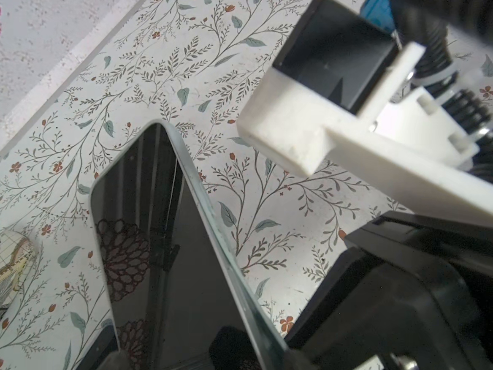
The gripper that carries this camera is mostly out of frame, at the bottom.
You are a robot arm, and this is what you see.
| hand lateral shift for the floral-print table cover at <180, 67> | left: 4.5cm |
| fingertip plane to the floral-print table cover at <180, 67> | 40.9cm |
